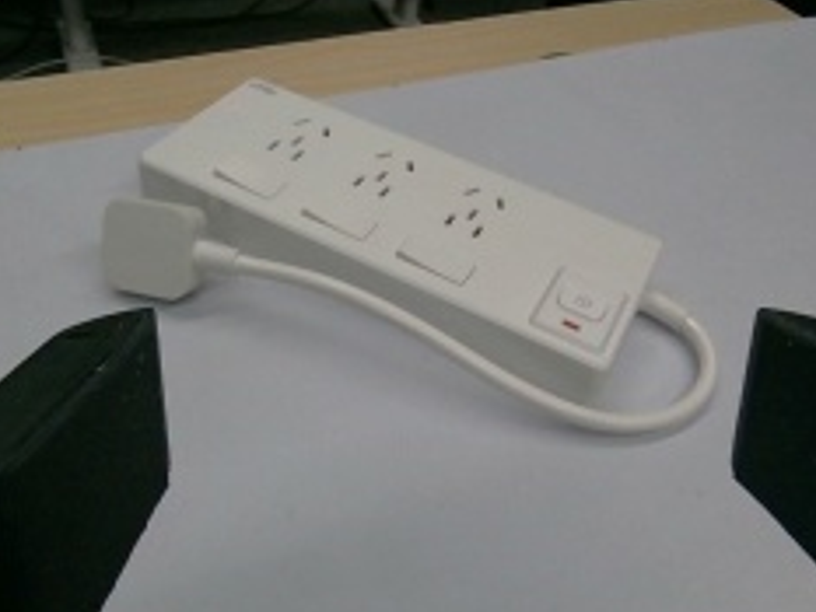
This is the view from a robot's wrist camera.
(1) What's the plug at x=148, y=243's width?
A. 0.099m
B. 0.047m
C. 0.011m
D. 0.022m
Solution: B
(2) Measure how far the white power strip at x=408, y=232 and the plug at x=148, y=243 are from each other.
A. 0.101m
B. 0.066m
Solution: A
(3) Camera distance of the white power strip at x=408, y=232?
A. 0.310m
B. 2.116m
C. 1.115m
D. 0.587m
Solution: A
